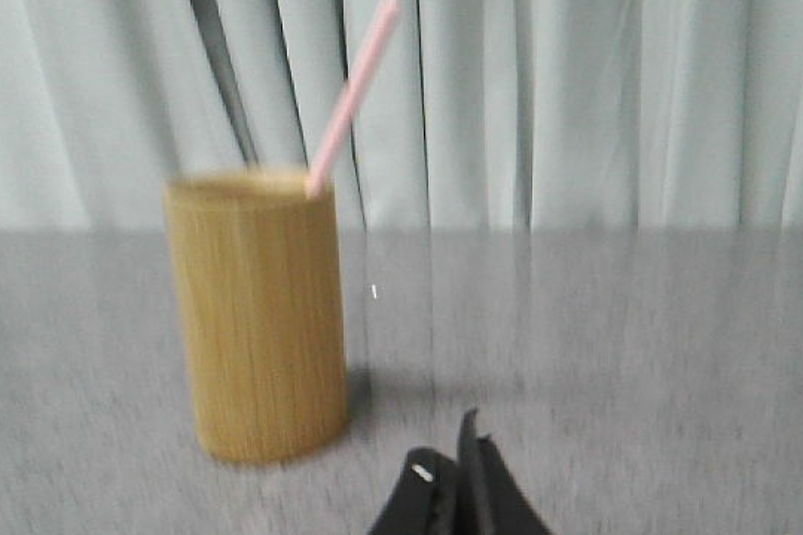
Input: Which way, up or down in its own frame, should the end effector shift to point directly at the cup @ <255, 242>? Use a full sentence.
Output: For pointing at the cup @ <255, 242>, the required vertical shift in gripper coordinates is down.
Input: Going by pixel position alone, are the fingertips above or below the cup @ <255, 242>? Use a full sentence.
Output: In the photo, the fingertips are below the cup @ <255, 242>.
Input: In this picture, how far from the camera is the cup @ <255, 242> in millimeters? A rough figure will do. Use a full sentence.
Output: The range from the camera to the cup @ <255, 242> is 329 millimeters.
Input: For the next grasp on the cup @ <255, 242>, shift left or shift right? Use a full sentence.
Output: Horizontally, the cup @ <255, 242> is offset from the gripper to the left.
